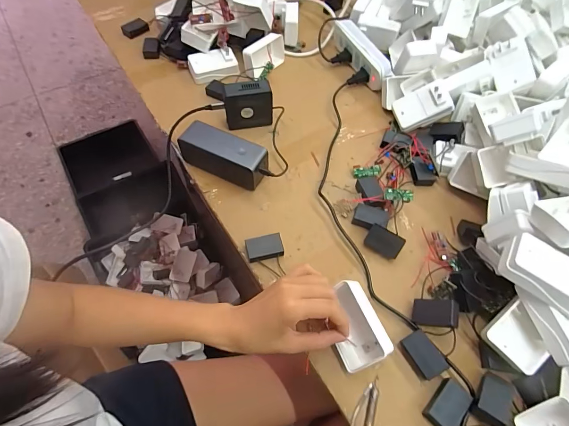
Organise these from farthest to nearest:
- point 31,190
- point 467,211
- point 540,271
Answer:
1. point 31,190
2. point 467,211
3. point 540,271

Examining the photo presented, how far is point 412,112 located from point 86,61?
1.821 metres

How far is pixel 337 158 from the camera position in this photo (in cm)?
53.3

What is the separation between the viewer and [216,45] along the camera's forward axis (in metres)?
0.609

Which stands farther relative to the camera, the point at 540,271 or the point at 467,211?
the point at 467,211

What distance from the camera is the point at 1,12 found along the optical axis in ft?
5.959

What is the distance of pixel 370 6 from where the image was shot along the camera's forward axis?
2.208ft

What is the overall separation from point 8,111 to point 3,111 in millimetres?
18

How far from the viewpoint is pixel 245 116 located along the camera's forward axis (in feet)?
1.763

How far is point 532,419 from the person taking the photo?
0.334 m

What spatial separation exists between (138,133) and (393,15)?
1.070m

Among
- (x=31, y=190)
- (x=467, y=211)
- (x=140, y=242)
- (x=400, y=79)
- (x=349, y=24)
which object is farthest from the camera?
(x=31, y=190)

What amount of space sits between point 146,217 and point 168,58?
51.2 centimetres

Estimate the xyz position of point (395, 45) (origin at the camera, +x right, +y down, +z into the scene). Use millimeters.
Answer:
(225, -340, 660)

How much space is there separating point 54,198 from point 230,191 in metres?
1.150

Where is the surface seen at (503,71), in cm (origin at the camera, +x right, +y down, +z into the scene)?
(35.5, -23.0, 52.8)

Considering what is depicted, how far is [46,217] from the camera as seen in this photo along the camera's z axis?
4.126ft

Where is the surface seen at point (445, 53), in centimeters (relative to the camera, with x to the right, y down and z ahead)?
(29.8, -29.4, 60.1)

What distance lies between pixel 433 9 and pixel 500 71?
174 mm

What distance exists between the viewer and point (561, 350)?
340 millimetres

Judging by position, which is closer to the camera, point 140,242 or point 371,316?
point 371,316

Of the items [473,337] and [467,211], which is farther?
[467,211]

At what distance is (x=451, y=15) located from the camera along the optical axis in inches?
23.67
